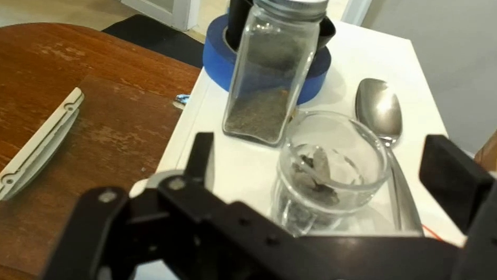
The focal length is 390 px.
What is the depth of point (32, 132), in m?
0.490
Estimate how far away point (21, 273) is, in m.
0.358
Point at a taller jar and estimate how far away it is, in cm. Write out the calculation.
Location: (279, 36)
Endpoints: (239, 48), (309, 66)
Span in pixels = sqrt((309 - 239)^2 + (66 - 48)^2) = 72 px
True span ≈ 4.2 cm
Distance = focal length * true span / span in pixels = 390 * 4.2 / 72 = 22.8 cm
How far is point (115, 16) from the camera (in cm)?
226.4
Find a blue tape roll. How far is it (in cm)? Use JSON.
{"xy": [218, 54], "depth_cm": 29.8}
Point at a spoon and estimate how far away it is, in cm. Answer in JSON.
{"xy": [378, 106], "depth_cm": 29.8}
